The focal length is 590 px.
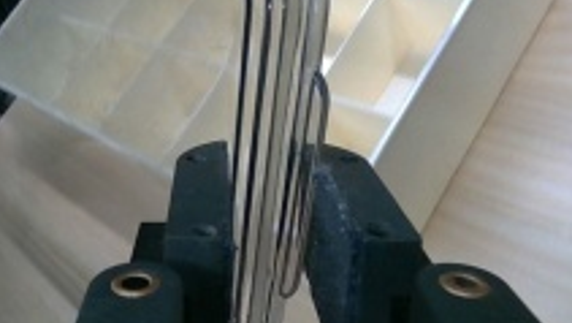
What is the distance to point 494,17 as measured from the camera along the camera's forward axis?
0.788ft

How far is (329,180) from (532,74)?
21.5 centimetres

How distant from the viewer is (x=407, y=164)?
0.732 ft

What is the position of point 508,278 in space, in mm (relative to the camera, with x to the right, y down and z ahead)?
(86, 45, 241)

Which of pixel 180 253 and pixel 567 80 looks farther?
pixel 567 80

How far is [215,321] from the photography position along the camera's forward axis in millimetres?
78

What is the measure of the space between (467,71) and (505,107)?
0.162 feet

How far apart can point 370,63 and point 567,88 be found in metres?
0.086

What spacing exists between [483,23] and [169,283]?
0.196 m

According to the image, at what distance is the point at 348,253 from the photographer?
8.2 centimetres

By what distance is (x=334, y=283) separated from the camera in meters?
0.086

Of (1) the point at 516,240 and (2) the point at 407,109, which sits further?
(1) the point at 516,240

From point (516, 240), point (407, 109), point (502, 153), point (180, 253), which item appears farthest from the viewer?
point (502, 153)

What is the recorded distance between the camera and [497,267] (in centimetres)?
24.4

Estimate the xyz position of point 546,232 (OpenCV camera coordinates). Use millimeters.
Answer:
(100, 28, 243)

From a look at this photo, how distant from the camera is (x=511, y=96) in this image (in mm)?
278

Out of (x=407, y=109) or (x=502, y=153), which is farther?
(x=502, y=153)

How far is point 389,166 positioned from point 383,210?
126 millimetres

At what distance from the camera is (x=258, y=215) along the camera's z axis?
0.317ft

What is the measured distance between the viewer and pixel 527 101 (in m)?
0.274

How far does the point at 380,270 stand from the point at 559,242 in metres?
0.186

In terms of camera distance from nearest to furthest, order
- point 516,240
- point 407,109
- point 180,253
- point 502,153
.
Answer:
1. point 180,253
2. point 407,109
3. point 516,240
4. point 502,153

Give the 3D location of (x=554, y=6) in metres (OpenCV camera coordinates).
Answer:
(0.124, -0.072, 0.290)
